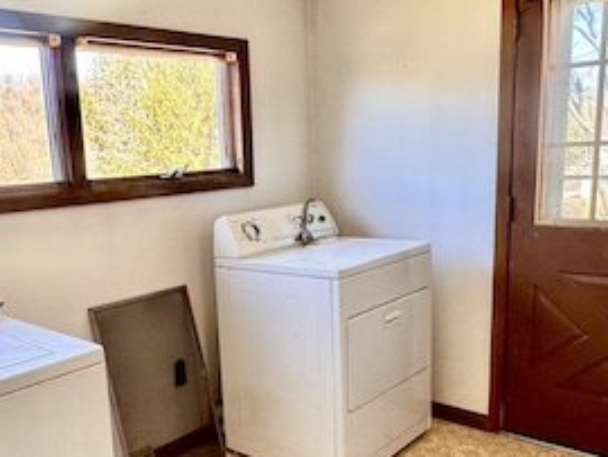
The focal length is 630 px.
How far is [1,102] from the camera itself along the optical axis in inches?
84.1

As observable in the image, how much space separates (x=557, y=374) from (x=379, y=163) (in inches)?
49.0

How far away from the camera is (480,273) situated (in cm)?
292

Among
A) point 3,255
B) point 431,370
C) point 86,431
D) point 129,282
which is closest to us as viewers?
point 86,431

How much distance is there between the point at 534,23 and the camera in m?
2.70

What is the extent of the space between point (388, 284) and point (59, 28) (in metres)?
1.58

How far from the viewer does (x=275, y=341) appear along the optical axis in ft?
8.22

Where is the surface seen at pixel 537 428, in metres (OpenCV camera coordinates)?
(1.02, 0.91, 2.87)

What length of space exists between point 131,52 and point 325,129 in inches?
45.2

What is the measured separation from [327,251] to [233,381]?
0.71 meters

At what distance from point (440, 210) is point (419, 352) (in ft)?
2.18

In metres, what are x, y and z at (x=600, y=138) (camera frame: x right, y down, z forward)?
(1.13, -0.33, 2.63)

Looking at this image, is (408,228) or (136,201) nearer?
(136,201)

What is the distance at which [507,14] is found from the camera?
8.98ft

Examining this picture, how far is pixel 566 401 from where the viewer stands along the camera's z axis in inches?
110

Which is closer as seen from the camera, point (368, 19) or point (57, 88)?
point (57, 88)

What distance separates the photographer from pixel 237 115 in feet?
9.74

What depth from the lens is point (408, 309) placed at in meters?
2.73

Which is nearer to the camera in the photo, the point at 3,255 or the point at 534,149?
the point at 3,255

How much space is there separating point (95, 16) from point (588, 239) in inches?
83.3

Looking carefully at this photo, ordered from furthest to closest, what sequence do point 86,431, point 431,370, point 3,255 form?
point 431,370 > point 3,255 > point 86,431

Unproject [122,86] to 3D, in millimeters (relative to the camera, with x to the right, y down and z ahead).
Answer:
(-747, -564, 2522)

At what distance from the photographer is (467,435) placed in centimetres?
294
